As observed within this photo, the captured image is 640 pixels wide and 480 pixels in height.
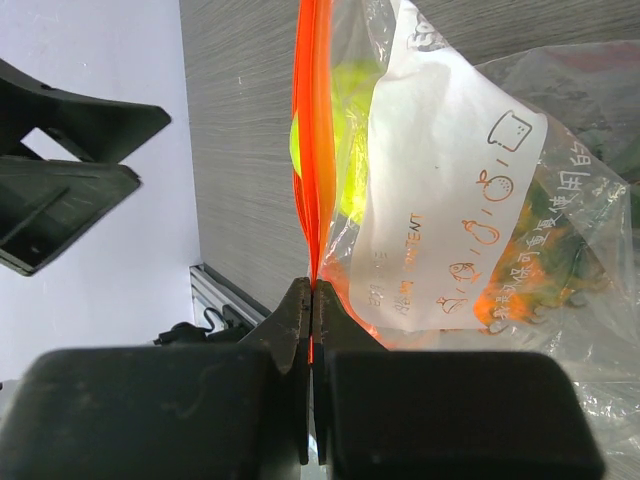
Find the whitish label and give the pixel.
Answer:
(440,200)

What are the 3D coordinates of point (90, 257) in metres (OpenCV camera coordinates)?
(-0.462, 0.036, 0.777)

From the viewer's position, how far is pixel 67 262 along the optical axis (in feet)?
2.48

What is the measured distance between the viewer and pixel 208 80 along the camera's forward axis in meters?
0.65

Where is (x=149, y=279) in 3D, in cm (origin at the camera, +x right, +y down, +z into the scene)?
(-37.6, 8.7, 85.4)

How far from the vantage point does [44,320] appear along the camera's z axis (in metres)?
0.76

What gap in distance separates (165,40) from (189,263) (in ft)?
1.52

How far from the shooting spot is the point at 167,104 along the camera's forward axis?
2.587 ft

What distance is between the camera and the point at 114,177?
0.21 meters

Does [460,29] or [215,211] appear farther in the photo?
[215,211]

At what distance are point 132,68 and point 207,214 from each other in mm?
311

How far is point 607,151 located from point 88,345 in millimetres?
923

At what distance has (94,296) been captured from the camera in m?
0.80

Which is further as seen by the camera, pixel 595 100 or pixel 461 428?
pixel 595 100

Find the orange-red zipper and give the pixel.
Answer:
(311,150)

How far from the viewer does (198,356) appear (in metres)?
0.04

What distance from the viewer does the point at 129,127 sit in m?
0.27

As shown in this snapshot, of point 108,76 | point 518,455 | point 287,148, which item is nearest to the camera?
point 518,455

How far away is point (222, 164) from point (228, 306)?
0.846 ft
